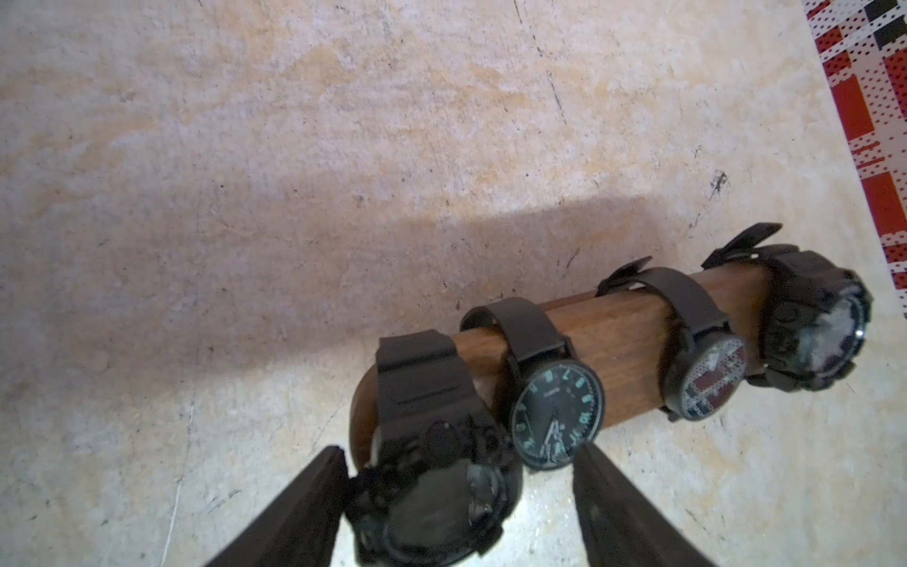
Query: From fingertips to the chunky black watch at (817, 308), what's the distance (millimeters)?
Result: about 172 mm
